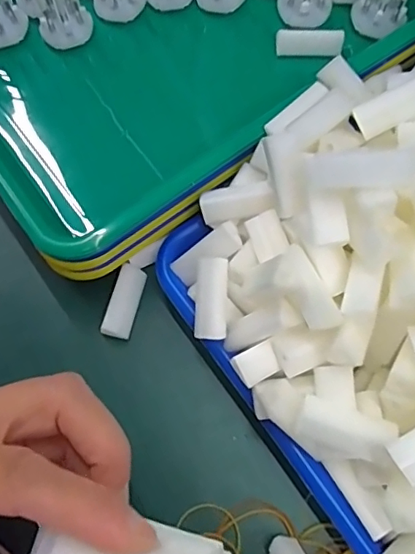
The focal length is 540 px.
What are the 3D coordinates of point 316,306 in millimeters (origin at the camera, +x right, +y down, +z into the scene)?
(54, 14, 269)

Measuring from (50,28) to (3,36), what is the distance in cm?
3.6

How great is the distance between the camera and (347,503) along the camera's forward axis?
283mm

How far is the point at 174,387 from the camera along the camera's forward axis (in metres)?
0.34

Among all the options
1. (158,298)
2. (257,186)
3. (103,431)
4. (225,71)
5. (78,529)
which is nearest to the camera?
(78,529)

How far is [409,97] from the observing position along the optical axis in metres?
0.30

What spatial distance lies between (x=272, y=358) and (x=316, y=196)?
89mm

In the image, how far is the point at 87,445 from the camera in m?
0.18

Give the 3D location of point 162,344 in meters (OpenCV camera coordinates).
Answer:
(-0.029, 0.043, 0.344)

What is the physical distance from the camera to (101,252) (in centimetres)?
30.9

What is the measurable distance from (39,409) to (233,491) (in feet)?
0.55

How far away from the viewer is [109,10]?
1.273 ft

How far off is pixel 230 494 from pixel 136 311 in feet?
0.40

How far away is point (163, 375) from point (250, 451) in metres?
0.07

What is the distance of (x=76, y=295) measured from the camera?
34.1 cm

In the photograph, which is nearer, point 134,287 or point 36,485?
point 36,485

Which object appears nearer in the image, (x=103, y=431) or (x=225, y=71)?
(x=103, y=431)

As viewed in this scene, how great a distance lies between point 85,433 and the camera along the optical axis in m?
0.18

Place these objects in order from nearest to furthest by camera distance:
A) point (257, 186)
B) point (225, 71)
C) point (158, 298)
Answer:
point (257, 186), point (158, 298), point (225, 71)

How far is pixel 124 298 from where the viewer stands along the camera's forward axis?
1.120 ft

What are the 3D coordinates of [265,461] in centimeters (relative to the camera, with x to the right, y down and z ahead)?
(3.3, 10.7, 31.8)

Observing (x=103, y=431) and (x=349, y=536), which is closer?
(x=103, y=431)

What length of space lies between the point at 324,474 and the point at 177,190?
0.17m
